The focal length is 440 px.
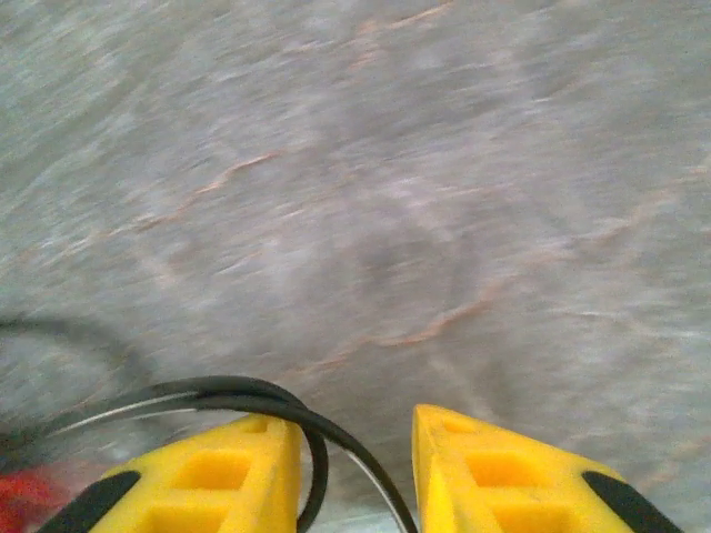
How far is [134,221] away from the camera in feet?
0.36

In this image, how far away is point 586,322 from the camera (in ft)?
0.32

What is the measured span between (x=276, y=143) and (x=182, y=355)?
57 millimetres

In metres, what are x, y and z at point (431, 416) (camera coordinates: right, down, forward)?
(0.014, 0.029, 0.083)

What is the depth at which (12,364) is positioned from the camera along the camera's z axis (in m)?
0.11

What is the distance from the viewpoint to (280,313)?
10.5 centimetres

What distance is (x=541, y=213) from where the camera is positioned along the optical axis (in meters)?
0.10

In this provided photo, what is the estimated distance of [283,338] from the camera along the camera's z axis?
0.342 ft

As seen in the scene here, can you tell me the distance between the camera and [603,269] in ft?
0.32

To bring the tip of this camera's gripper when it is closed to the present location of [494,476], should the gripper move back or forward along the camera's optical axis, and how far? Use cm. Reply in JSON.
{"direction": "back", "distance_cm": 2.1}

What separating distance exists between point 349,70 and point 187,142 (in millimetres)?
44

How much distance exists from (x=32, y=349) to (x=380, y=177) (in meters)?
0.10

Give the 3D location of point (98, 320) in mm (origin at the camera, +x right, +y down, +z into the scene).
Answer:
(-67, 15, 110)

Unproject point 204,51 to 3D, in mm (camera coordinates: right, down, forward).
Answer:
(-39, -53, 109)

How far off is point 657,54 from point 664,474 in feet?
0.30

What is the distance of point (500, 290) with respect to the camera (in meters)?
0.10

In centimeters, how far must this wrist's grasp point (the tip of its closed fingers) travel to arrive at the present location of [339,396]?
1.1

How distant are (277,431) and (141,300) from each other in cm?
5.5

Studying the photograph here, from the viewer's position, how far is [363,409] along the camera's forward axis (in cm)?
10.2

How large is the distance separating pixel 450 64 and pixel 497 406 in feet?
0.26

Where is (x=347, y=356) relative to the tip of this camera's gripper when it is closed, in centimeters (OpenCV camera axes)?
(-0.3, -1.3, 0.9)

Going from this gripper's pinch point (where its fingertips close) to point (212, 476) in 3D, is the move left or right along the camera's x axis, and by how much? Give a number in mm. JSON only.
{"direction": "left", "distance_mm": 25}
